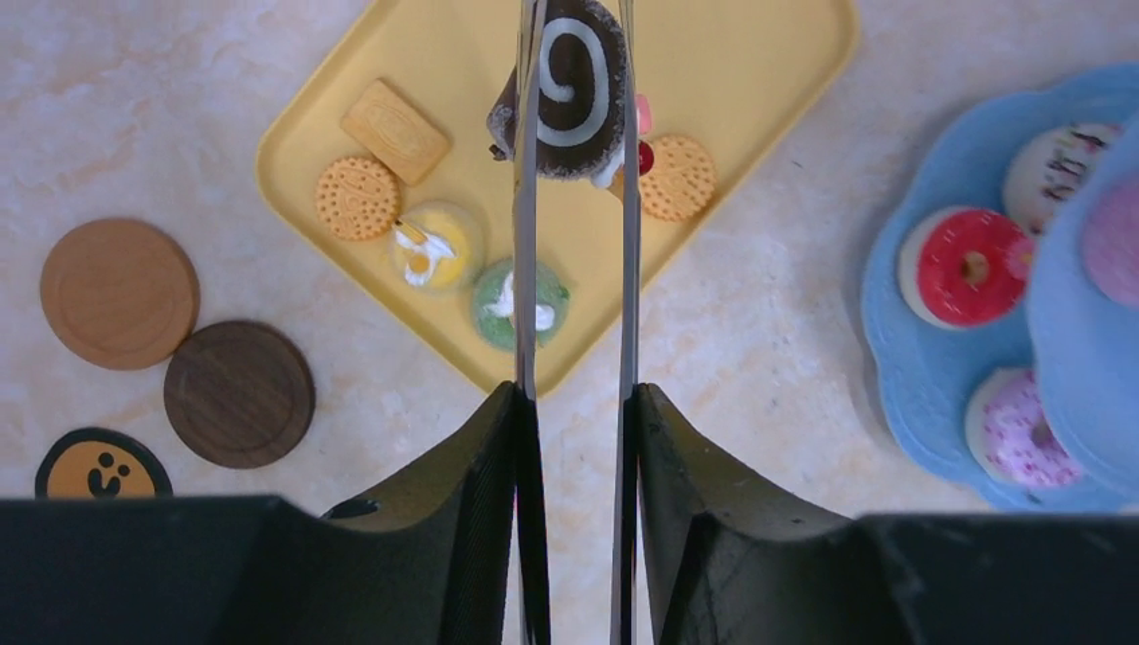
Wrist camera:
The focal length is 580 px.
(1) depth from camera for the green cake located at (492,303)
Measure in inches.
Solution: 12.4 in
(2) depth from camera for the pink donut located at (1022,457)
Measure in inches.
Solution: 12.5 in
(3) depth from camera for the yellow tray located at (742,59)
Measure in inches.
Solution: 13.1 in
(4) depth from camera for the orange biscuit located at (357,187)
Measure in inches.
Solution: 12.9 in
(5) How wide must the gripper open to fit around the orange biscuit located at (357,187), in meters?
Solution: 0.049 m
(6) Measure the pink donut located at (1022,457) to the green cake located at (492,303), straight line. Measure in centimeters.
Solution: 30.5 cm
